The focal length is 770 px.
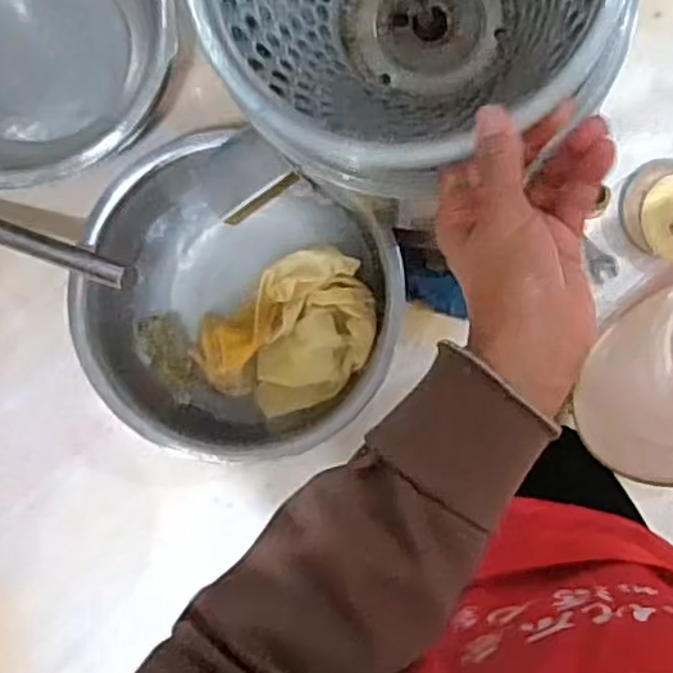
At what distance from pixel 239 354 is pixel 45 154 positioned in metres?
0.279

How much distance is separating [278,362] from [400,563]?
0.517 metres

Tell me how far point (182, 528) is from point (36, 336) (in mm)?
262

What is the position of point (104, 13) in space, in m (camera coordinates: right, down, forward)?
(-0.233, -0.338, 0.856)

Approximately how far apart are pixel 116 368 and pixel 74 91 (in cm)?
29.2

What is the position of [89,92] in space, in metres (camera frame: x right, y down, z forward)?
(-0.248, -0.254, 0.856)

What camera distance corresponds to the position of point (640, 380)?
0.545 metres

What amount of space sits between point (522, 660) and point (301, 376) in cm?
52.3

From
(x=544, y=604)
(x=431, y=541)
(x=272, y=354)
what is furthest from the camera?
(x=272, y=354)

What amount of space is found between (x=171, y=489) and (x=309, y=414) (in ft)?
0.605

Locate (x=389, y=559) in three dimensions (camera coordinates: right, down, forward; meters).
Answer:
(0.024, 0.095, 0.330)

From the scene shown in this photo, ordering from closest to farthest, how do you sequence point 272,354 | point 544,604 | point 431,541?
1. point 431,541
2. point 544,604
3. point 272,354

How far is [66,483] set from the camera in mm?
907

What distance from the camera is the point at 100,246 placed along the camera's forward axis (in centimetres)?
82.3

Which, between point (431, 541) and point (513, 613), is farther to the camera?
point (513, 613)

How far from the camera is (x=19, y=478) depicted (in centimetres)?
91.7

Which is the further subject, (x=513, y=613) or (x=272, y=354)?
(x=272, y=354)

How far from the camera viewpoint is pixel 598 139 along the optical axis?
14.19 inches

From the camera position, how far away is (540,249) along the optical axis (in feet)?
1.100

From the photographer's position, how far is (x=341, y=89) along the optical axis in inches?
18.18

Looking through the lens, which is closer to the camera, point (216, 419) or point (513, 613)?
point (513, 613)

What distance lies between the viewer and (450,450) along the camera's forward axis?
0.332 metres

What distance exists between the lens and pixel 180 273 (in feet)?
2.881
